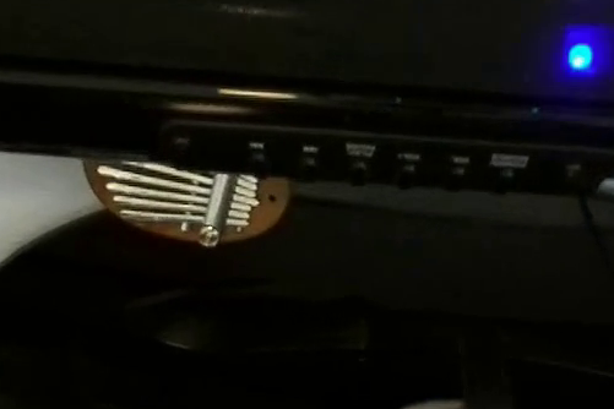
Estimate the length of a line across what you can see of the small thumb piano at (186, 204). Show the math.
Physical size: about 6.3 cm
Edges: (95, 193), (280, 217)
Apparent size = sqrt((280 - 95)^2 + (217 - 193)^2) = 187 px
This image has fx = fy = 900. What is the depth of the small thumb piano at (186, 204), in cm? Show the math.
Depth = focal length * physical size / apparent size = 900 * 6.3 / 187 = 30.3 cm
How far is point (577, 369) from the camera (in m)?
0.39
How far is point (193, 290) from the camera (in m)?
0.36
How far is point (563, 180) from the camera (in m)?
0.24
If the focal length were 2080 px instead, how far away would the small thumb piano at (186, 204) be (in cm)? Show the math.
Depth = focal length * physical size / apparent size = 2080 * 6.3 / 187 = 70.1 cm
